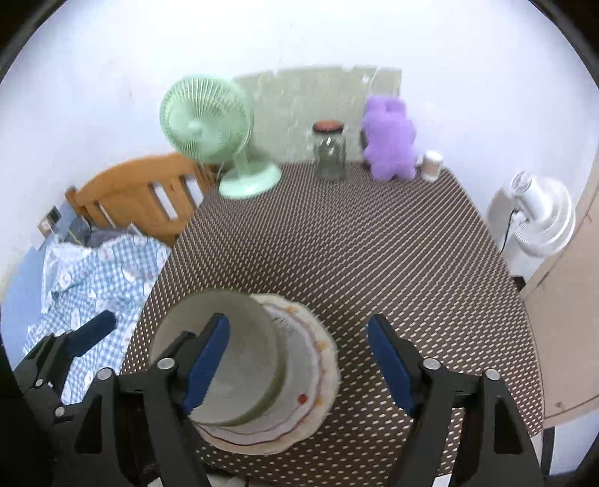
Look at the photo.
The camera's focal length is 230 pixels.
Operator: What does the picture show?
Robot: Two robot grippers reach over a table with a dark patterned cover, which holds a bowl, plates, a green fan, a glass jar and a purple stuffed toy.
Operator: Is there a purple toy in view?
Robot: Yes, there is.
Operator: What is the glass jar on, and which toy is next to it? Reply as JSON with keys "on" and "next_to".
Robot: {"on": "table", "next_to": "purple stuffed toy"}
Operator: How much deeper does the spot at [471, 203] sit in the image than the spot at [349, 405]?
Robot: 207 millimeters
Operator: Can you tell how far the spot at [316, 155] is from the camera?
Robot: 492 millimeters
Operator: If I'm looking through this camera, how far away is the bowl seen at [243, 336]?
Robot: 179 millimeters
